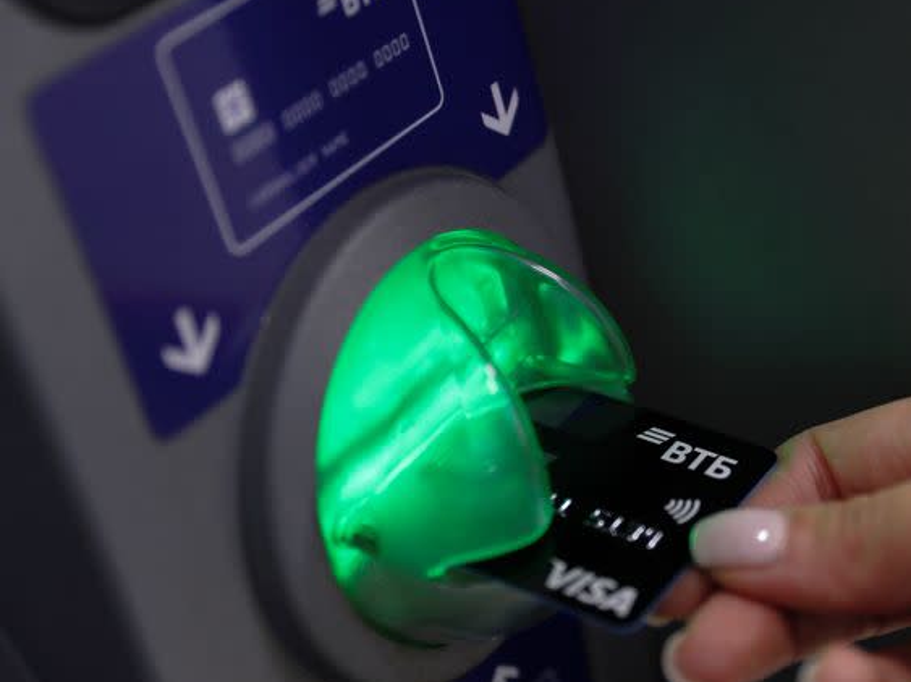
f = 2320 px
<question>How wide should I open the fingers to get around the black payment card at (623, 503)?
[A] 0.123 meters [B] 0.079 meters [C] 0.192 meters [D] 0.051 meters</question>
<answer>[D]</answer>
